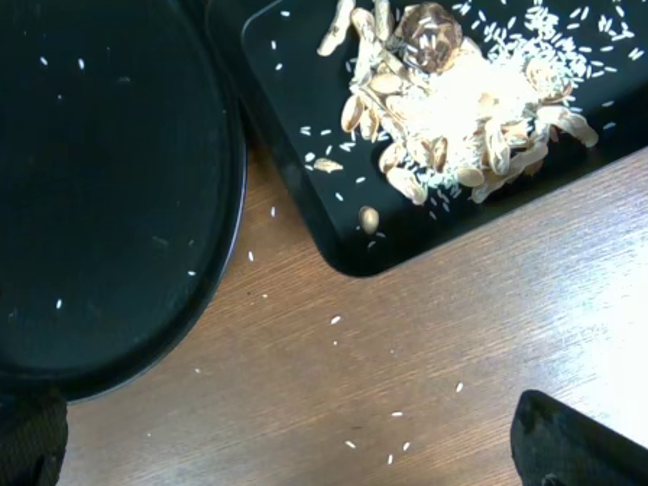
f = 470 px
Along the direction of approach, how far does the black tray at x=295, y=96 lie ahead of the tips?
23.9 centimetres

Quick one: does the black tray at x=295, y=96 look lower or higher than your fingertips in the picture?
Higher

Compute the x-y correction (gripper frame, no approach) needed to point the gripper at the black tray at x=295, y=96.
Right: 0.4 centimetres, up: 3.0 centimetres

